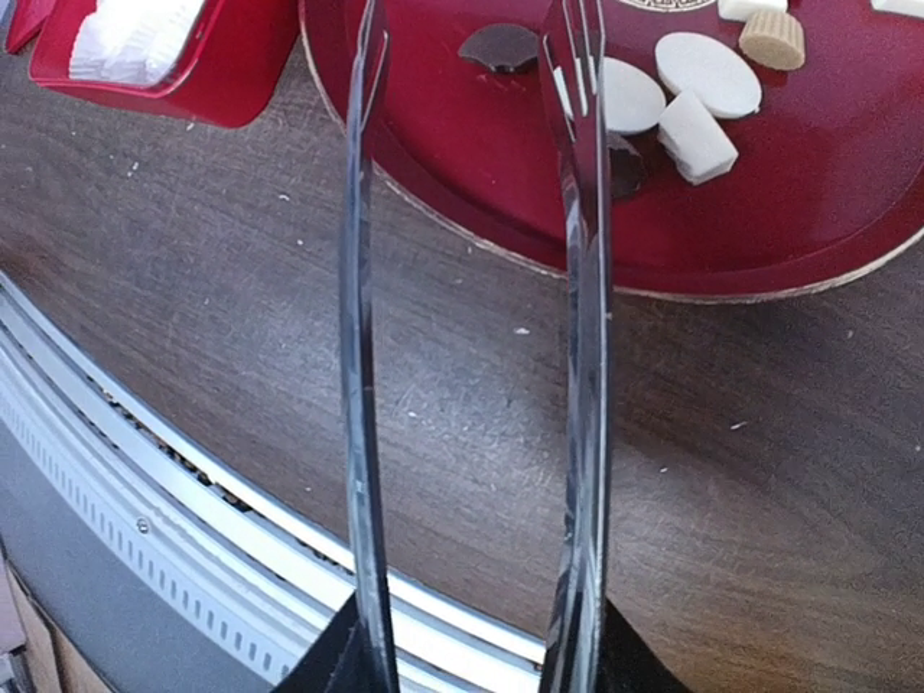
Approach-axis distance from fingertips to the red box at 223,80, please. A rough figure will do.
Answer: 14 centimeters.
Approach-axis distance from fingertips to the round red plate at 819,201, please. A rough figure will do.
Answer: 9 centimeters.
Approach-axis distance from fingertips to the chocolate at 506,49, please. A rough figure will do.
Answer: 12 centimeters.
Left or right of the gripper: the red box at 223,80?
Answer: Left.
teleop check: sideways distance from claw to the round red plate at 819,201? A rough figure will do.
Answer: Right by 13 centimeters.
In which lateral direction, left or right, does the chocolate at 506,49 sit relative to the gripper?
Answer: Right.
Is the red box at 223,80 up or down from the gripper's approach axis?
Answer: Up.
